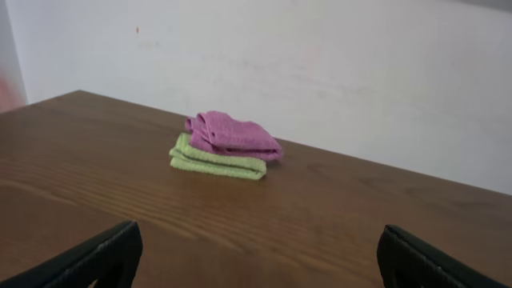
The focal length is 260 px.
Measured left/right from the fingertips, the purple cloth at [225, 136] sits 53 millimetres left.
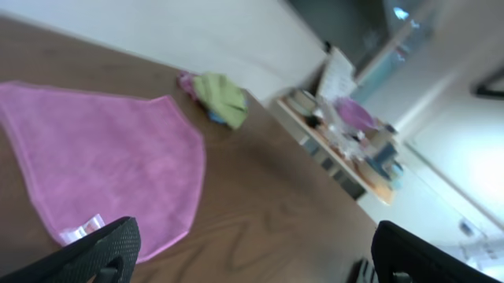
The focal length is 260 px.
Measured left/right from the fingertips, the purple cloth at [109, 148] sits 208 millimetres left.
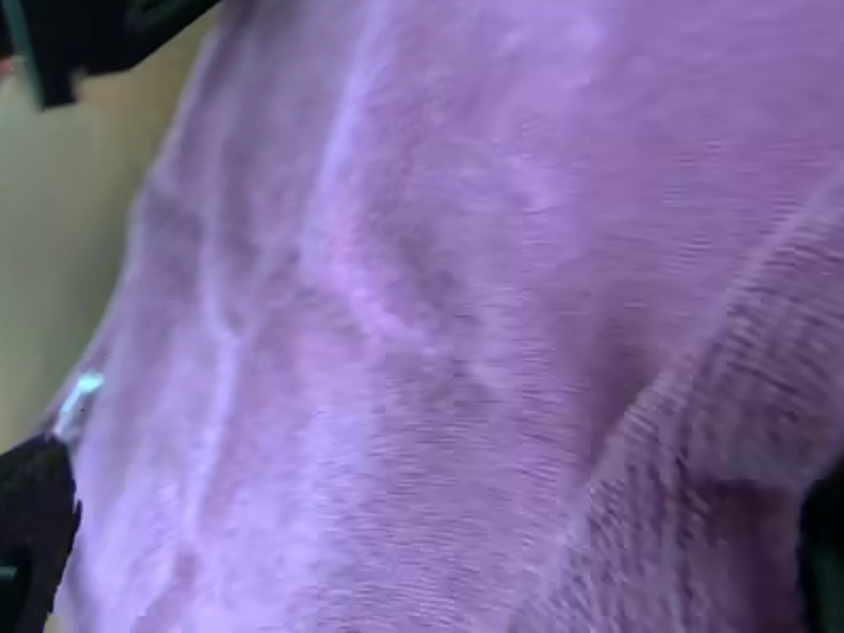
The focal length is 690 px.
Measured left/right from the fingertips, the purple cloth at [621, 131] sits 43 millimetres right.
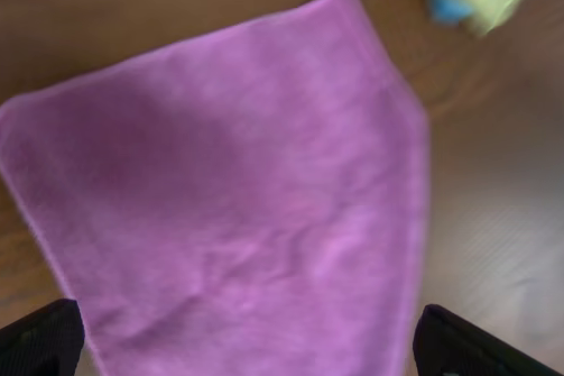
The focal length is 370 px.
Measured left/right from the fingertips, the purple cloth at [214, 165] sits 20 millimetres left.
